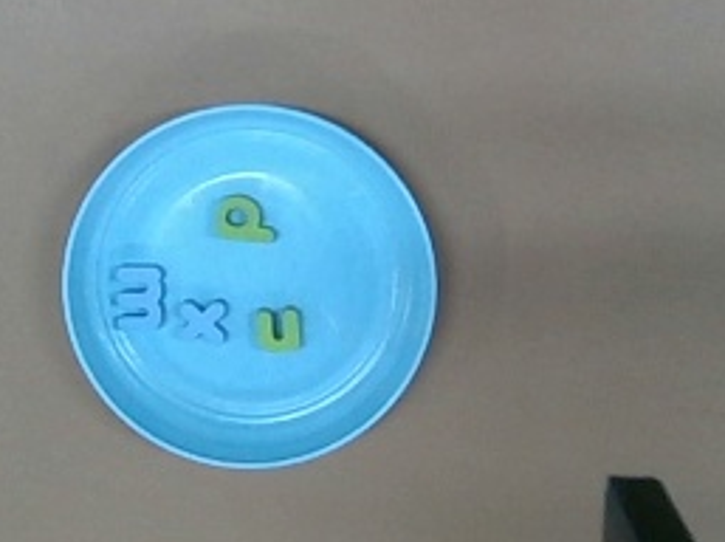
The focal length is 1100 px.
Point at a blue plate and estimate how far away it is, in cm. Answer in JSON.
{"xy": [249, 255], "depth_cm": 60.3}
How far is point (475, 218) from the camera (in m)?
0.609
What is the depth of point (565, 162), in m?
0.607
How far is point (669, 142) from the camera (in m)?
0.607
